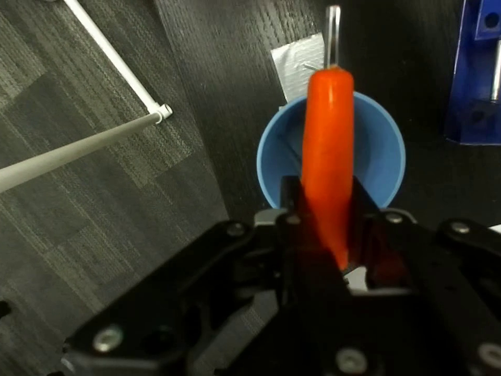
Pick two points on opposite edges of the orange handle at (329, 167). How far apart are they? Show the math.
Actual span: about 2.1 cm
Opposite edges: (302, 166), (353, 168)
Span in pixels = sqrt((353 - 302)^2 + (168 - 166)^2) = 51 px
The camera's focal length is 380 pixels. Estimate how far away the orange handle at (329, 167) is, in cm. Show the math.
Distance = focal length * actual span / span in pixels = 380 * 2.1 / 51 = 15.6 cm
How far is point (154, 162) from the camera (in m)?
1.376
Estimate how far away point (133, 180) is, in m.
1.402
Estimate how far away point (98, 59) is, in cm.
126.6
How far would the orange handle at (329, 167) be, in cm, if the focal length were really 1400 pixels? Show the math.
Distance = focal length * actual span / span in pixels = 1400 * 2.1 / 51 = 57.6 cm
